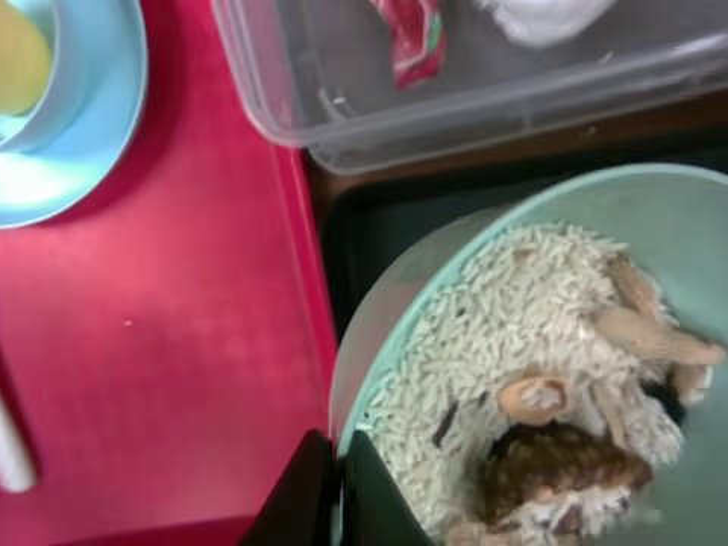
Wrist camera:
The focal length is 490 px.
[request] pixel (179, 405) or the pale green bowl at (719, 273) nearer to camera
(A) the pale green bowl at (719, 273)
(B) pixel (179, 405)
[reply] A
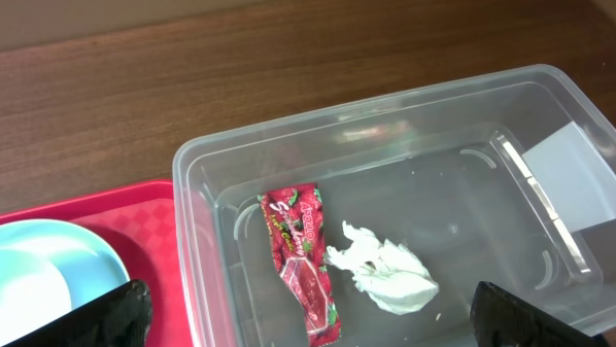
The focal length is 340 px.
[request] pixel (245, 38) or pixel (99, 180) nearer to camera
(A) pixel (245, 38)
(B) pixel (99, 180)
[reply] B
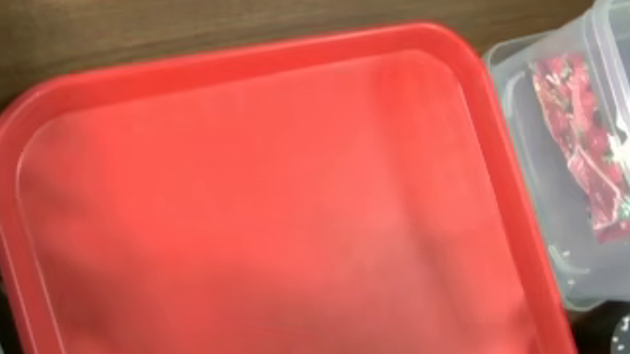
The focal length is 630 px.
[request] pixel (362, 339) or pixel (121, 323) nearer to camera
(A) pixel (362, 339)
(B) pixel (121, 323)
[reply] B
